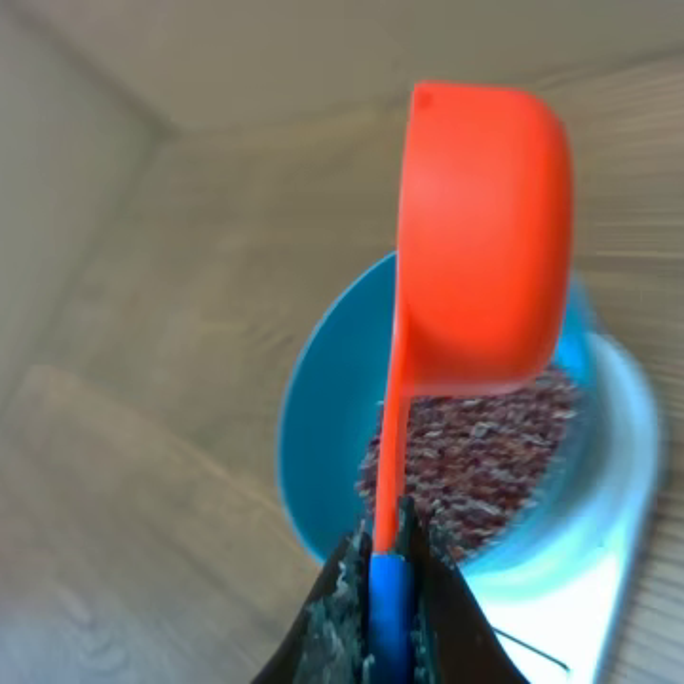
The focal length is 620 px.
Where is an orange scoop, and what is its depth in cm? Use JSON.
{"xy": [483, 215], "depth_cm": 10.0}
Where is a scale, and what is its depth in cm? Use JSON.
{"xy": [551, 599], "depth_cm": 27.9}
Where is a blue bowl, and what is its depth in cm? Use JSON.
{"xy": [335, 386], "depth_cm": 34.0}
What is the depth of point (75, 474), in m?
0.640
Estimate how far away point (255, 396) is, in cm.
51.4
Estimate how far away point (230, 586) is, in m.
0.435
